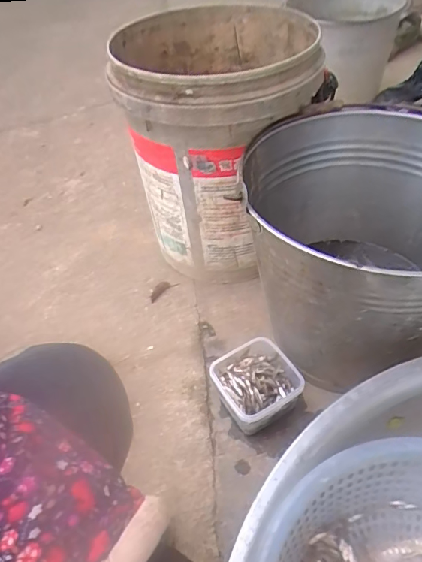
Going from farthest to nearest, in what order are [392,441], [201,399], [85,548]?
[201,399] → [392,441] → [85,548]

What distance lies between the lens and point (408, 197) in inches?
26.03

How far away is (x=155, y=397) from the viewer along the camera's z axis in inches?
26.51

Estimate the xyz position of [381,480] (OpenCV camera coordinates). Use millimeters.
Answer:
(166, 194, 430)

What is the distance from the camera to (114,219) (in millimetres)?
1015

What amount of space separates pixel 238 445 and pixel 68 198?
0.751 metres

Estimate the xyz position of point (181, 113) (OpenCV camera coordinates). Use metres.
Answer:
(-0.038, -0.212, 0.571)

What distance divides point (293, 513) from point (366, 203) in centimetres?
47.9

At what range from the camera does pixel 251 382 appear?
59.6cm

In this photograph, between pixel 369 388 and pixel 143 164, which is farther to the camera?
pixel 143 164

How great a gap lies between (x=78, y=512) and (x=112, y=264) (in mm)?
740

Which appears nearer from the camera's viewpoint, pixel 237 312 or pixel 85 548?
pixel 85 548

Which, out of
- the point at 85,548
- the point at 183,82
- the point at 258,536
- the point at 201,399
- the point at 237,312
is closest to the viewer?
the point at 85,548

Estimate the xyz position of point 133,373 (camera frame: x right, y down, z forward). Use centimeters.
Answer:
(-12.5, 14.9, 71.5)

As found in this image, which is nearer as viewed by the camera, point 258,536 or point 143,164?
point 258,536

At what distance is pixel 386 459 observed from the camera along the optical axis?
0.410 metres

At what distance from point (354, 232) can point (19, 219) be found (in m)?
0.776

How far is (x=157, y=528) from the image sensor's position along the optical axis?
20.2 cm

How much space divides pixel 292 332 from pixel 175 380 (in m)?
0.200

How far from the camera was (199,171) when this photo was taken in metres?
0.642

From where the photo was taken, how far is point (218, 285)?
798 millimetres

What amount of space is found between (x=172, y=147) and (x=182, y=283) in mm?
271

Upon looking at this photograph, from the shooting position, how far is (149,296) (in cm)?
81.4
